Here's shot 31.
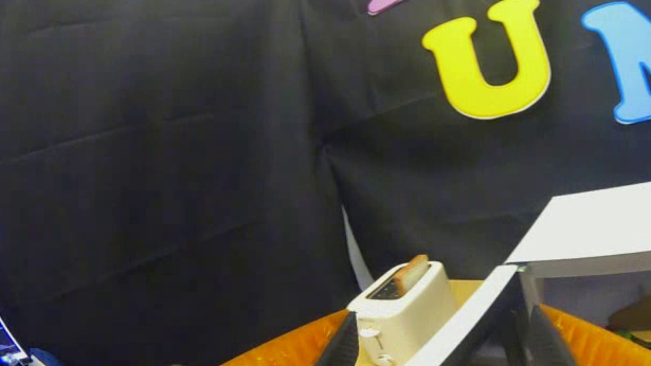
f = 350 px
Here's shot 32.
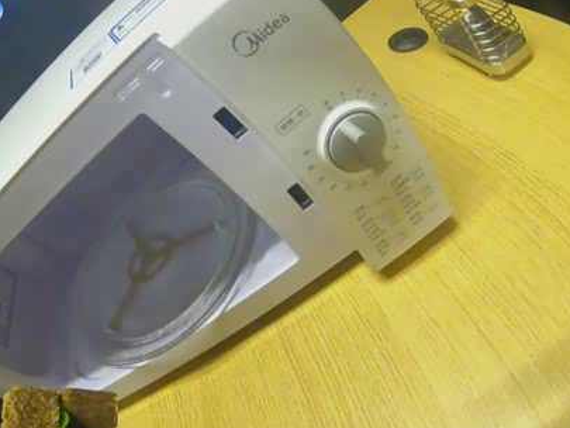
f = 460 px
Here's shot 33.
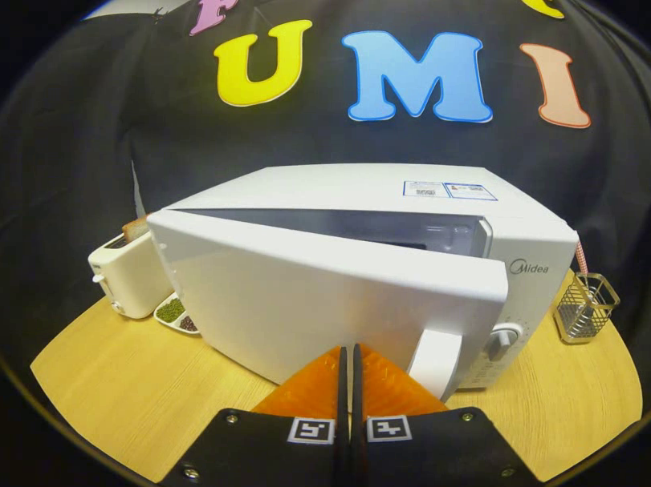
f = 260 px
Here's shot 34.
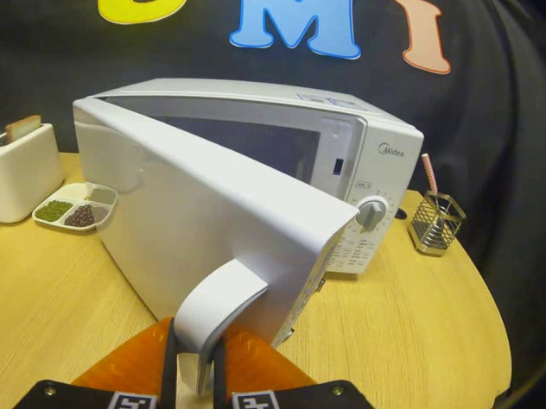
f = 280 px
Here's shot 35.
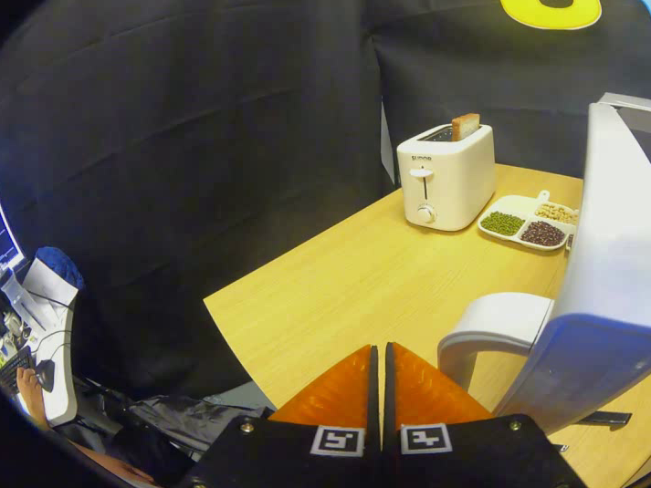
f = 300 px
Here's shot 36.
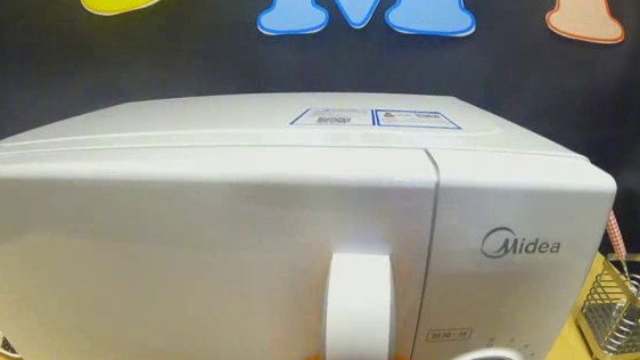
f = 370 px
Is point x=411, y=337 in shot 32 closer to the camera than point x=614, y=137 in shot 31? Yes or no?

yes

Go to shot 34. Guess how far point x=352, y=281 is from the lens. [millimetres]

about 397 mm

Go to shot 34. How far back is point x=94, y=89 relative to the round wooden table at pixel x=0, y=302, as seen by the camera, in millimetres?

about 410 mm

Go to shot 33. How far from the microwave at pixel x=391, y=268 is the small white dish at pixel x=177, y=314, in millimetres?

about 480 mm

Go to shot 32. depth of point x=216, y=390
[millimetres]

about 355 mm

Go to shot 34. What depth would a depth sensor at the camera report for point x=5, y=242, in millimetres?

about 325 mm

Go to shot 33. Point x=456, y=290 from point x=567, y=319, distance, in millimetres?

about 393 mm

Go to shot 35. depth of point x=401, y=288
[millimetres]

about 392 mm

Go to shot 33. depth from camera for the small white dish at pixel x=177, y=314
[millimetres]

about 440 mm

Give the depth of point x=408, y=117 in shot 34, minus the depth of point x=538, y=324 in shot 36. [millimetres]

582 mm

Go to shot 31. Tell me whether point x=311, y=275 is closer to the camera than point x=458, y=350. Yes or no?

no

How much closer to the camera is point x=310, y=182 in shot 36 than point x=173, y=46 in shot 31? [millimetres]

746 mm

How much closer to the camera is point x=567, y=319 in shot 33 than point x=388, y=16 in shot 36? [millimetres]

256 mm

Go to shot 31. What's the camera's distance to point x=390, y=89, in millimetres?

about 937 mm

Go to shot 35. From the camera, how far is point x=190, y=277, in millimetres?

about 764 mm

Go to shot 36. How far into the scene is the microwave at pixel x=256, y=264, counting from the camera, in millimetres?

about 126 mm

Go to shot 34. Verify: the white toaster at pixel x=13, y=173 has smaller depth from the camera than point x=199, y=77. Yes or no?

yes

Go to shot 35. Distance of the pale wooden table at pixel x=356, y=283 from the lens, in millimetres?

about 431 mm

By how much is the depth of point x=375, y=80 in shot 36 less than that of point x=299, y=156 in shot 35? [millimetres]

244 mm

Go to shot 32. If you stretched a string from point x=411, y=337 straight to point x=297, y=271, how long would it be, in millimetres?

about 106 mm

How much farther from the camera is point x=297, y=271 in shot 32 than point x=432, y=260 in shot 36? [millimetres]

239 mm

